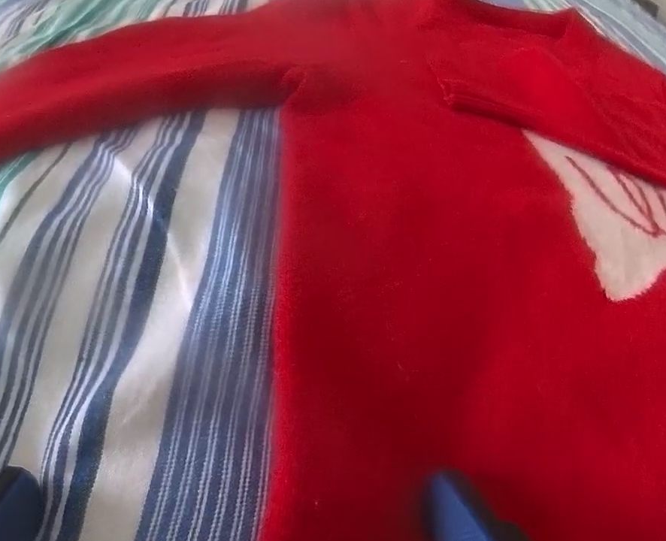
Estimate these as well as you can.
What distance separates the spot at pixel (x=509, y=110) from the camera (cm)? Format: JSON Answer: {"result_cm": 21.4}
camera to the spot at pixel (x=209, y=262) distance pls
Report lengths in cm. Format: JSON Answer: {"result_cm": 13.5}
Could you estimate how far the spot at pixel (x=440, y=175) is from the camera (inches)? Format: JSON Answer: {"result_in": 6.8}
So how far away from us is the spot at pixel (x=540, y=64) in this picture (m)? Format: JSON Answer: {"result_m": 0.242}
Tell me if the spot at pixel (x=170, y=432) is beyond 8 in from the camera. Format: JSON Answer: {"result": false}
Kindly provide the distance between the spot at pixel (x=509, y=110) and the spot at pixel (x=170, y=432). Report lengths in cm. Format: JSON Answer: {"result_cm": 21.0}
